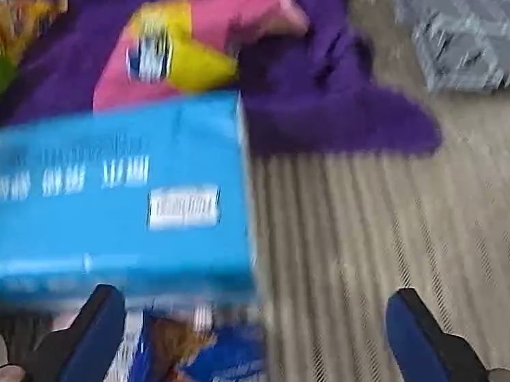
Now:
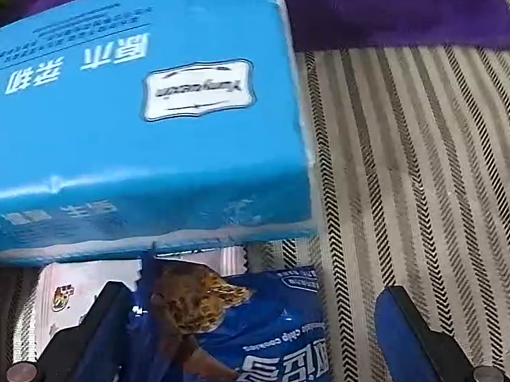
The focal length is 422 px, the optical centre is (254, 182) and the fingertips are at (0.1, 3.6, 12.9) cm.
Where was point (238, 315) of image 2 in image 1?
[207, 351]
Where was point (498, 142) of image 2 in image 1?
[408, 230]
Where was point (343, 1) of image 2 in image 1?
[291, 126]
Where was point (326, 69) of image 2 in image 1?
[277, 171]
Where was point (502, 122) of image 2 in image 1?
[414, 214]
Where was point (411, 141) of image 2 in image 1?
[338, 230]
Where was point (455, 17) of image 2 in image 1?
[384, 129]
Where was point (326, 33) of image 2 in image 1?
[279, 144]
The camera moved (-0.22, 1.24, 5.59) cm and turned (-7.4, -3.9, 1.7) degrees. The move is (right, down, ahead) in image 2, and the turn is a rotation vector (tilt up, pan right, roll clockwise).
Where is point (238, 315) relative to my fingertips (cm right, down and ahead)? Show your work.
Match in image 1: (207, 351)
Lens distortion: too large to triangulate
Depth by eye ~ 10.6 cm
Right of the camera ~ -0.4 cm
Down from the camera ~ 3.5 cm
From the fingertips = (right, down, depth) - fingertips = (-0.4, 3.5, 10.6) - (0.1, 3.6, 12.9) = (-0.5, -0.1, -2.3) cm
Between the fingers? yes
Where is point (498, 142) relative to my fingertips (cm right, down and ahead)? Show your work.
Match in image 1: (408, 230)
Lens distortion: too large to triangulate
Depth by eye ~ 14.4 cm
Right of the camera ~ 9.5 cm
Down from the camera ~ -1.6 cm
From the fingertips = (right, down, depth) - fingertips = (9.5, -1.6, 14.4) - (0.1, 3.6, 12.9) = (9.4, -5.2, 1.5) cm
Between the fingers? no
